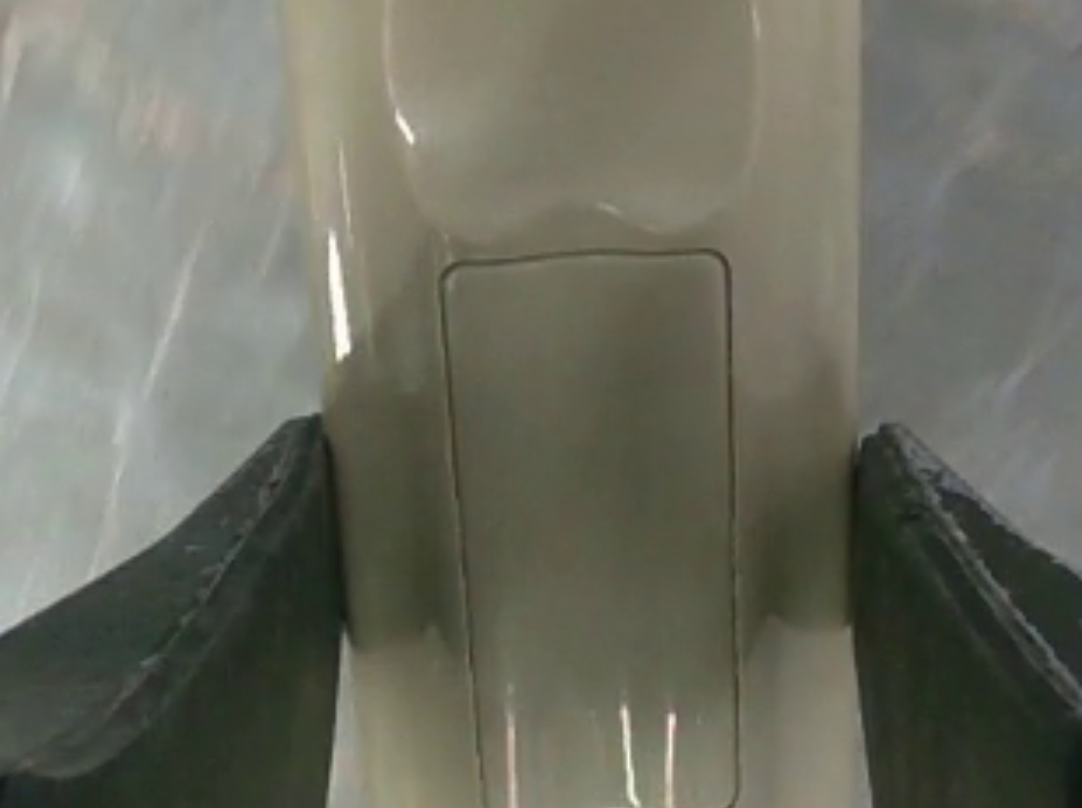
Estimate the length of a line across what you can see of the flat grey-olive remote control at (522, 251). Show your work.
Physical size ≈ 4.7 cm
Edge pixels: (314, 259), (856, 240)
Apparent size = √((856 − 314)² + (259 − 240)²) = 542 px
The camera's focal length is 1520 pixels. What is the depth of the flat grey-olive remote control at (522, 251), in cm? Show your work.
Depth = focal length × physical size ÷ apparent size = 1520 × 4.7 ÷ 542 = 13.2 cm
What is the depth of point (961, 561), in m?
0.105
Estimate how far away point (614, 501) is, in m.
0.133
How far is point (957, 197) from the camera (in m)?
0.170
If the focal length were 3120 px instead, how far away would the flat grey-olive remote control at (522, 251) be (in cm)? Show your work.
Depth = focal length × physical size ÷ apparent size = 3120 × 4.7 ÷ 542 = 27.1 cm
